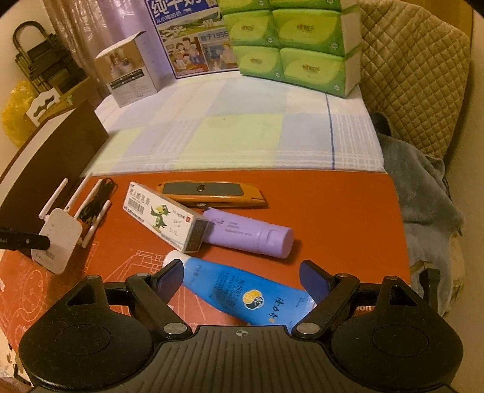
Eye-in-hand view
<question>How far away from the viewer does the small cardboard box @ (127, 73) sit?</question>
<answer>47.4 centimetres</answer>
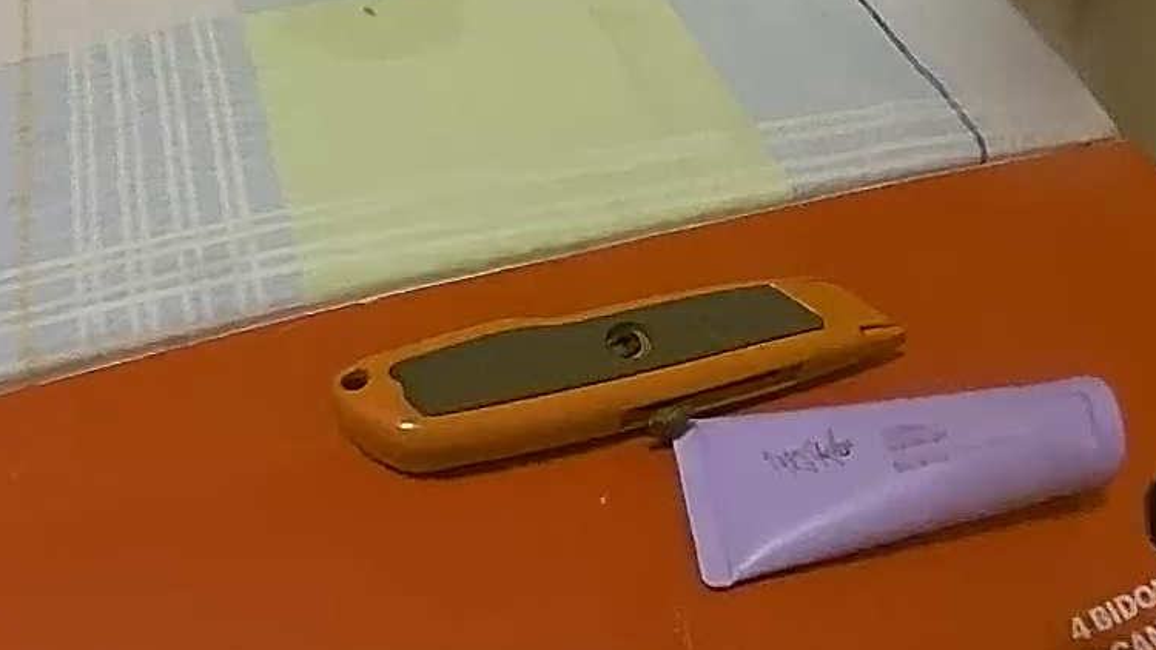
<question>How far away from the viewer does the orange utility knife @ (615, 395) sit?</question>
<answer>27.1 centimetres</answer>
